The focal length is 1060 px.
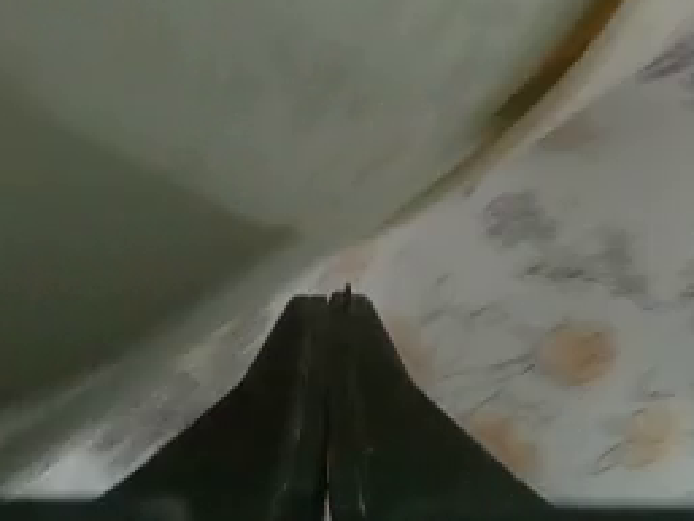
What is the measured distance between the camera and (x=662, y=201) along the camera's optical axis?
270 mm

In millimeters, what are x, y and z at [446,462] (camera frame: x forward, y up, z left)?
(88, -16, -8)

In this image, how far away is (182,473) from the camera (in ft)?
0.280

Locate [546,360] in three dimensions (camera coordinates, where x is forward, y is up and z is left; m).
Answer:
(0.262, -0.024, -0.049)

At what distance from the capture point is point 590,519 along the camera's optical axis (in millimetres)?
34

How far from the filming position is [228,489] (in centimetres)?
8.2

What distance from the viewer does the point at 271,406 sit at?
10.2 cm

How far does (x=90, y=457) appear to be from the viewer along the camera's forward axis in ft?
0.979

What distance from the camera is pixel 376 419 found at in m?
0.098

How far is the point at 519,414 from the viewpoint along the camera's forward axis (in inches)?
10.14

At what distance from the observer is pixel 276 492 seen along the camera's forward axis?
81mm
